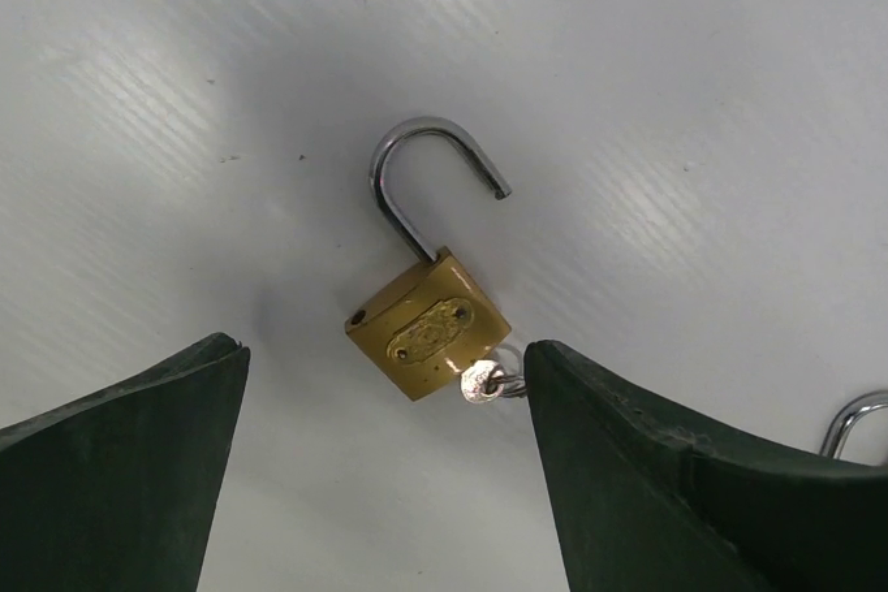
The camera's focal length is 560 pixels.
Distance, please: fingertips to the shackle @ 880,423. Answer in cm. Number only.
18.6
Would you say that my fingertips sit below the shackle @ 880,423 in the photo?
no
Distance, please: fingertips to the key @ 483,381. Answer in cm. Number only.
4.3
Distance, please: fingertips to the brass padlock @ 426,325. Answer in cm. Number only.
1.4
